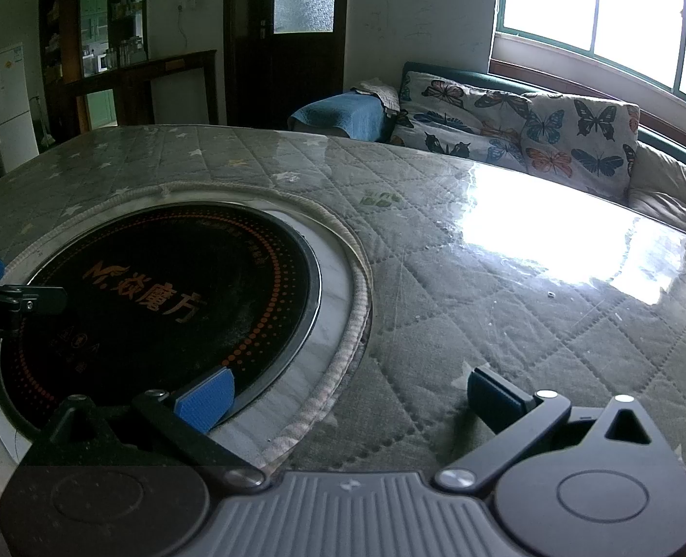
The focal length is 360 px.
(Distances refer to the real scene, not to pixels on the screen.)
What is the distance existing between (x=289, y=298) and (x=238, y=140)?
32.5cm

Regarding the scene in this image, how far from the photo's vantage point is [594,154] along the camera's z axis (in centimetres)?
120.5

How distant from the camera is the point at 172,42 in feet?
6.645

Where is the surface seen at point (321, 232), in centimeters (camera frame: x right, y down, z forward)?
(-1.5, -3.2, 24.5)

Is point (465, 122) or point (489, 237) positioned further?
point (465, 122)

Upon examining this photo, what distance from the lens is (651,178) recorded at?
44.25 inches

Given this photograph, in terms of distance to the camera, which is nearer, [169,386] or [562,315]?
[169,386]

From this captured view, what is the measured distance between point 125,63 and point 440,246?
2.735 meters

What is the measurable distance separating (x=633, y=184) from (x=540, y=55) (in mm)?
1128

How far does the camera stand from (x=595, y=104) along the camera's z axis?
3.736ft

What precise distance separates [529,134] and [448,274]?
4.777 ft

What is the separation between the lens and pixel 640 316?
0.182m

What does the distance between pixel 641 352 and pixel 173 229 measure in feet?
1.072

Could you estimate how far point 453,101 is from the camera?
1.400 metres

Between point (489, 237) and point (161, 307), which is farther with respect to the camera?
point (489, 237)

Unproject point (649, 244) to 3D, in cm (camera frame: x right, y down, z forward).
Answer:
(31.1, -3.7, 26.6)

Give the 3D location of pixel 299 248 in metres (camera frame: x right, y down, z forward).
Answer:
(-0.027, -0.019, 0.225)

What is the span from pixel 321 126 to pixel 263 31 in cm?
160.7

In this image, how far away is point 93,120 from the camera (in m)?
2.949

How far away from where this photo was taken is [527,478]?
50 mm

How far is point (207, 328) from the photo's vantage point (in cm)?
15.0

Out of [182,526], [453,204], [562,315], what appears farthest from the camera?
[453,204]

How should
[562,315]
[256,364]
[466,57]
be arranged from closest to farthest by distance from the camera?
[256,364], [562,315], [466,57]
